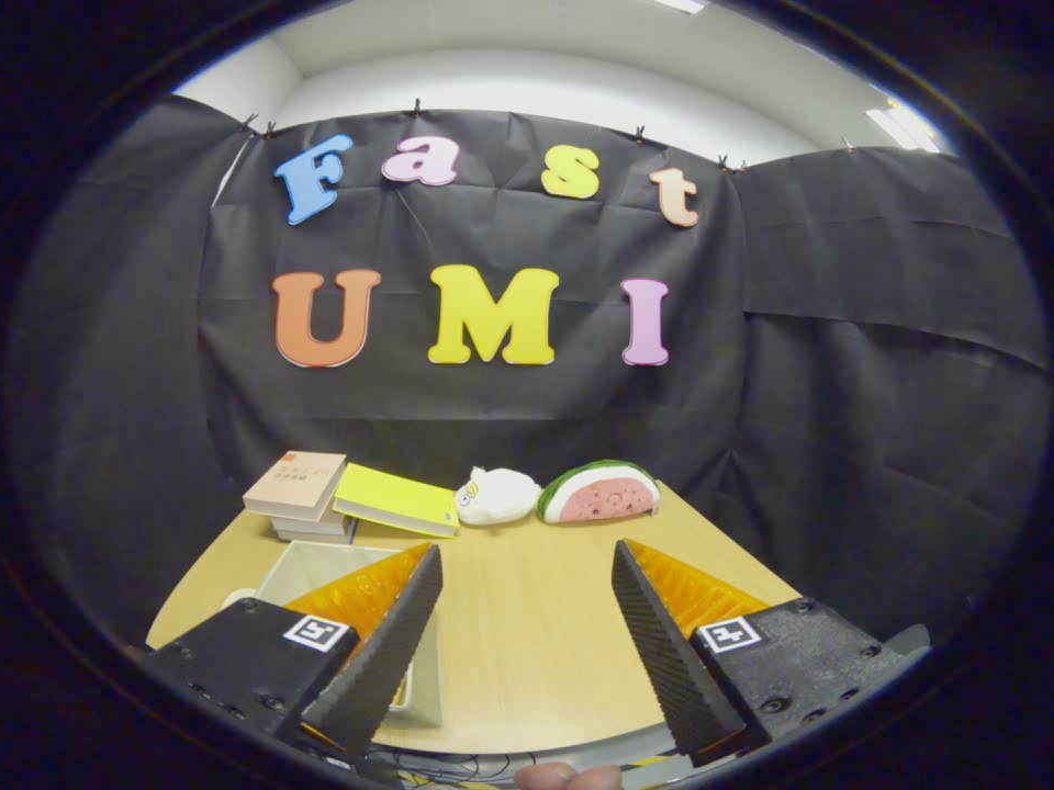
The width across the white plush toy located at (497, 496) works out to 19.7cm.
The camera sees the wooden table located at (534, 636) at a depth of 40.4cm.
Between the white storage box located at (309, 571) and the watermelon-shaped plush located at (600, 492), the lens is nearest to the white storage box.
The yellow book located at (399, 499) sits 68.0cm from the camera.
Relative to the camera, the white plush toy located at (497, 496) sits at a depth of 74.3cm.
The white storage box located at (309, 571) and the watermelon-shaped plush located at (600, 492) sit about 62.8cm from each other.
